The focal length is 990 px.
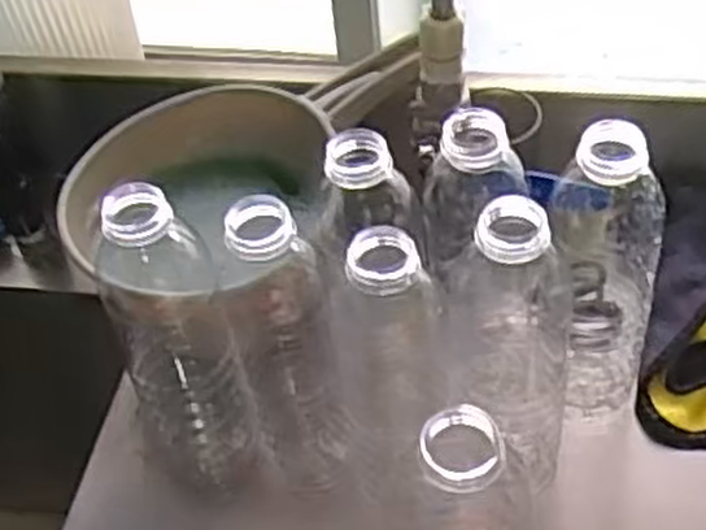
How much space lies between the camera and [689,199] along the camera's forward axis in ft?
2.155

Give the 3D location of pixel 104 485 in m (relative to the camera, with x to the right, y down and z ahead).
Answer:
(-0.148, 0.131, 0.592)

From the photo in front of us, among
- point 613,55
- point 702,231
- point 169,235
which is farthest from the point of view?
point 613,55

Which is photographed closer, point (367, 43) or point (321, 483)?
point (321, 483)

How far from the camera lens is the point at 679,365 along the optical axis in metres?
0.598

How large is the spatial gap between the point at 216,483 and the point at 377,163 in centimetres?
23.3

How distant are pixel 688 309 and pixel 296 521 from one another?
28.0 cm

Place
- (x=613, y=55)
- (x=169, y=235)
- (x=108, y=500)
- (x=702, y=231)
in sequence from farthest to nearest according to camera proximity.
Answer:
1. (x=613, y=55)
2. (x=702, y=231)
3. (x=108, y=500)
4. (x=169, y=235)

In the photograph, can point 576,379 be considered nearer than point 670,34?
Yes

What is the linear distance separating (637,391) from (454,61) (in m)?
0.234

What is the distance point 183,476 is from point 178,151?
8.62 inches

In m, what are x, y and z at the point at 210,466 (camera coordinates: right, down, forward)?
(-0.086, 0.122, 0.600)

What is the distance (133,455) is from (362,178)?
9.36 inches

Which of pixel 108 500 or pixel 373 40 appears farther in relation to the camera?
pixel 373 40

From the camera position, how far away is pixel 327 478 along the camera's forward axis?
23.39 inches

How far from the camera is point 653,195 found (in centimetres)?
47.9

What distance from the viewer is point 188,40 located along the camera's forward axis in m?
0.821

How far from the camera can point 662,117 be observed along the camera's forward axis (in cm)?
83.8

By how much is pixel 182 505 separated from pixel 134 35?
395 millimetres

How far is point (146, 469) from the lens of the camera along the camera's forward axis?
1.960ft

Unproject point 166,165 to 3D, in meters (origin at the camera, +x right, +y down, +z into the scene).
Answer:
(-0.125, -0.067, 0.669)

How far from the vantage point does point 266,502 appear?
1.964 feet

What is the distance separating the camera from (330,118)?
644 mm
